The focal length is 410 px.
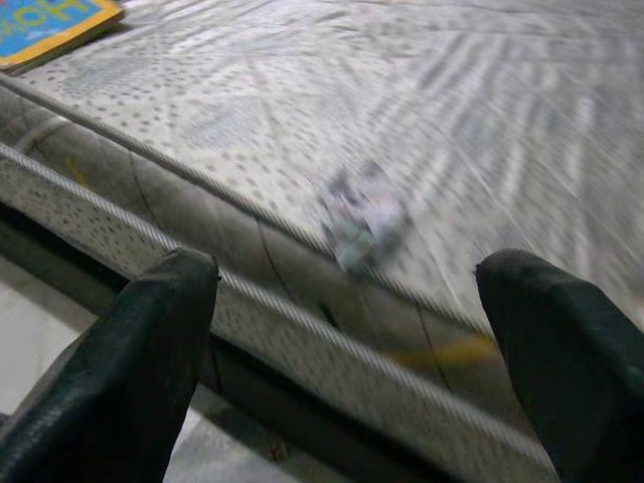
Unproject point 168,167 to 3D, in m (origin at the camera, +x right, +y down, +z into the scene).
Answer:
(-0.139, -0.063, 0.371)

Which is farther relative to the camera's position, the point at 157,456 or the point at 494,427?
the point at 494,427

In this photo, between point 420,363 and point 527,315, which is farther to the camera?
point 420,363

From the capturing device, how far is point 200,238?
0.366 metres

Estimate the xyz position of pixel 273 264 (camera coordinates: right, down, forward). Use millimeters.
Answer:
(-41, 22, 344)

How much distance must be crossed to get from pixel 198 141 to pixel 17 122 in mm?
193

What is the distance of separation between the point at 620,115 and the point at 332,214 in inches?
18.26

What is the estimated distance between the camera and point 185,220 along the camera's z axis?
36.7cm

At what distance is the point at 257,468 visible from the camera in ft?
1.897

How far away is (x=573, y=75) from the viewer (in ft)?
2.005

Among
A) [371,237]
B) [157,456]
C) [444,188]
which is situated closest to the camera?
[157,456]

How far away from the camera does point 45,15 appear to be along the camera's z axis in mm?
482

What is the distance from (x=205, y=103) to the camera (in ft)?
1.437

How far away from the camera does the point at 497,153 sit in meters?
0.449

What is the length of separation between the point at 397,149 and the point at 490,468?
30.7 centimetres

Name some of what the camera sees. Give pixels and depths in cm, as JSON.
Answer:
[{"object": "crumpled wrapper", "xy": [362, 217], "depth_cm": 32.7}]

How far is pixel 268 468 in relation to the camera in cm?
58.0

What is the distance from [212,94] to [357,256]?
0.266 metres
